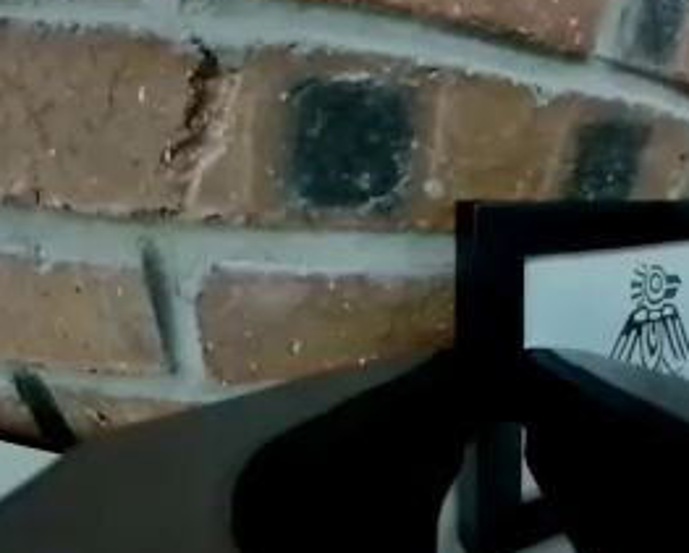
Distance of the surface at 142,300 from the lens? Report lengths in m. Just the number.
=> 0.121
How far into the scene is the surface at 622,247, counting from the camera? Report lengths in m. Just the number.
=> 0.105
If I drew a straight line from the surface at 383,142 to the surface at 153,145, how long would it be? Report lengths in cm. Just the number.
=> 5.6
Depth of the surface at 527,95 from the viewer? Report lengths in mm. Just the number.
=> 90
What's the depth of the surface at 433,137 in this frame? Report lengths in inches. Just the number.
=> 3.8
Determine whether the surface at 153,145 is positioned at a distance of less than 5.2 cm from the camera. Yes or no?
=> no
